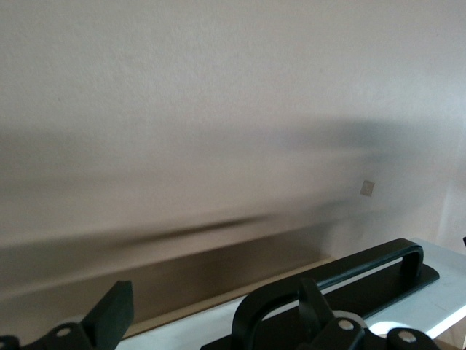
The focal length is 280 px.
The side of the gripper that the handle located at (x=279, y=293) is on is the right.
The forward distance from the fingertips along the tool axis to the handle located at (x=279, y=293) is three centimetres.
